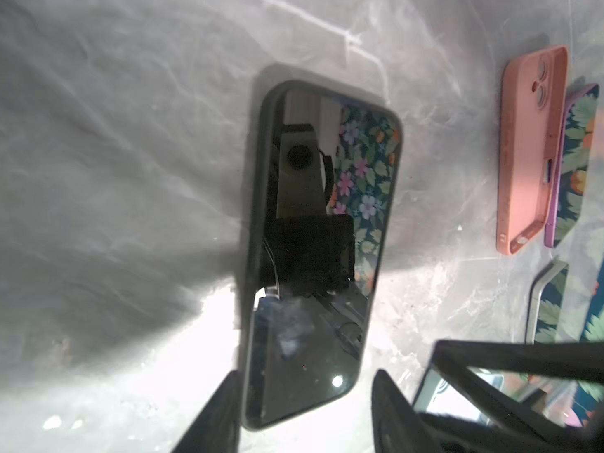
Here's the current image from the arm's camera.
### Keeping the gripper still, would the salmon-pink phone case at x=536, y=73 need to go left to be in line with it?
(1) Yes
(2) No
1

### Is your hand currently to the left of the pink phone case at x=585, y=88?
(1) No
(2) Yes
2

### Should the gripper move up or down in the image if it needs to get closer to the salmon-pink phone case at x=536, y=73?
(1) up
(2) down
1

